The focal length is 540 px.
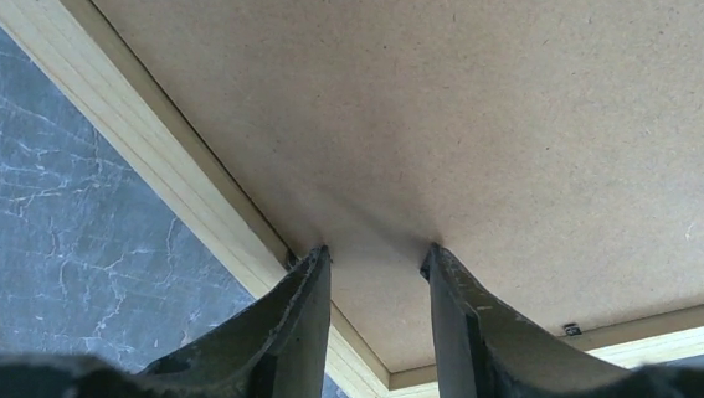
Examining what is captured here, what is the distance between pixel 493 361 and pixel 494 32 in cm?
6.7

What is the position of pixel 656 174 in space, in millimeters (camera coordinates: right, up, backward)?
(74, 6, -126)

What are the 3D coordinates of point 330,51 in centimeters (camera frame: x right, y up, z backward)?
(-0.4, 3.1, -11.4)

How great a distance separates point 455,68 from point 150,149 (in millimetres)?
71

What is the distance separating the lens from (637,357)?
6.48 inches

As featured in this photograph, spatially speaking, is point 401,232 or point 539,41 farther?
point 401,232

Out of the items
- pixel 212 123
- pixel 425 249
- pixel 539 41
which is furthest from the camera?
pixel 425 249

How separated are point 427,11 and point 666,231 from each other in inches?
3.48

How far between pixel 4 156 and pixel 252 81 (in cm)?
8.0

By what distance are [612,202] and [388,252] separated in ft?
0.200

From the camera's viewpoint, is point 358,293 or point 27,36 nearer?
point 27,36

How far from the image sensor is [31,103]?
13.9 cm

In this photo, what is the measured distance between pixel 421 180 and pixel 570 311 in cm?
7.0

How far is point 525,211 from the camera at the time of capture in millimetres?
138

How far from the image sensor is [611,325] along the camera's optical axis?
0.164m

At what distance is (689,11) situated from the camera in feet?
0.331

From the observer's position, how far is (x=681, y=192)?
0.129m

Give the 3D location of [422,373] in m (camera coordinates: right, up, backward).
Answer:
(0.025, -0.061, -0.186)

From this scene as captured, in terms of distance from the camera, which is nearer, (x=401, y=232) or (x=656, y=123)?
(x=656, y=123)

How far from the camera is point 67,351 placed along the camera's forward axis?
0.212 metres

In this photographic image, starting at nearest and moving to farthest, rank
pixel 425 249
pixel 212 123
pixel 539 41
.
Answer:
pixel 539 41 → pixel 212 123 → pixel 425 249

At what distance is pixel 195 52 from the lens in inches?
4.59

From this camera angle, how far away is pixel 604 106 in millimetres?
116
